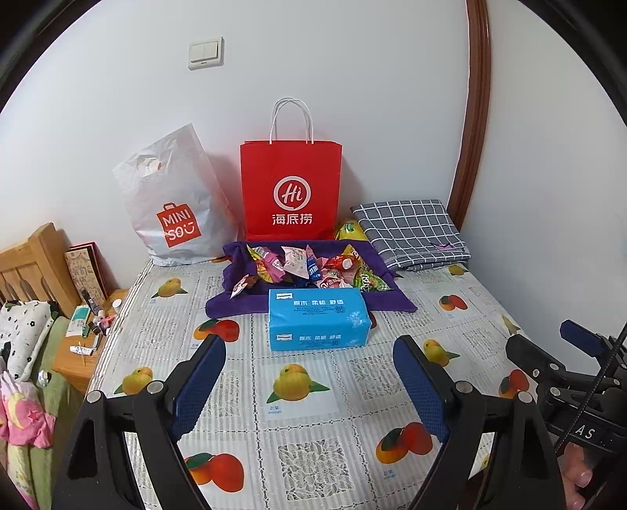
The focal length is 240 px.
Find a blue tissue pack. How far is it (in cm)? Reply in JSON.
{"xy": [308, 319], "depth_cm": 34.3}
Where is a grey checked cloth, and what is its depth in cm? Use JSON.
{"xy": [412, 234], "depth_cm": 63.2}
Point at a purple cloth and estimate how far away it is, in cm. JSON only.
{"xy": [253, 300], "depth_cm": 41.0}
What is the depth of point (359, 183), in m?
0.646
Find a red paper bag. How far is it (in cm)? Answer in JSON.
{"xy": [290, 179], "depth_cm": 50.5}
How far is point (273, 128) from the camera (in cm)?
51.7
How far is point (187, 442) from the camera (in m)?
0.219
